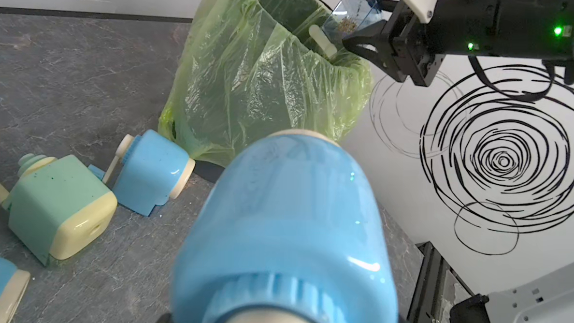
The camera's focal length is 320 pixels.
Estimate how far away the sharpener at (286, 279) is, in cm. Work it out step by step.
Real size ≈ 5.1 cm
Opposite edges: (172, 279), (393, 279)
Size in pixels = 393 - 172 = 221 px
Distance from the camera = focal length * real size / size in pixels = 320 * 5.1 / 221 = 7.4 cm
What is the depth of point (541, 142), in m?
0.62
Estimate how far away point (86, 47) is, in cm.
50.0
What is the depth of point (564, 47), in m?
0.22
